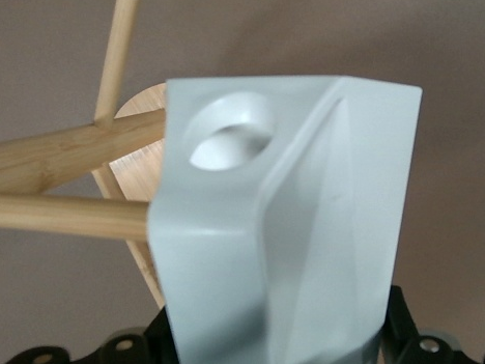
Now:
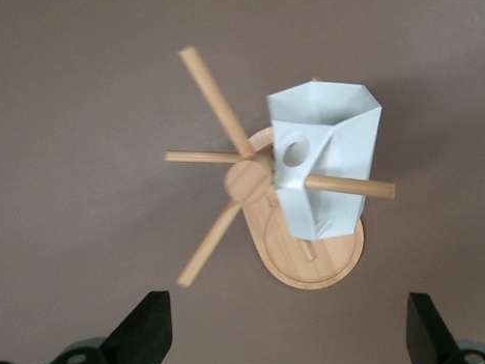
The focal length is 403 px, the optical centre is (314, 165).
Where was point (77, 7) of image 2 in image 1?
out of view
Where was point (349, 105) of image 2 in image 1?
moved
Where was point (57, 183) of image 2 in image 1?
out of view
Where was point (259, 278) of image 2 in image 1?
hidden
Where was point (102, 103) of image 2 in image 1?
out of view
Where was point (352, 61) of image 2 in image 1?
out of view
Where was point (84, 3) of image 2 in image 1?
out of view
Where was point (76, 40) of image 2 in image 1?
out of view
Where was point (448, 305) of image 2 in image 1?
[426, 297]
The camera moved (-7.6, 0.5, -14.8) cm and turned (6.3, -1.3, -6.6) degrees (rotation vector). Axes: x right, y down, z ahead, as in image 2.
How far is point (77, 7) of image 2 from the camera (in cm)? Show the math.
Same point in image 1: out of view, so can't triangulate
Depth: about 49.3 cm
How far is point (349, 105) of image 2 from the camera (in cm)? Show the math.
Same point in image 1: it moved, so can't triangulate
Depth: about 28.4 cm
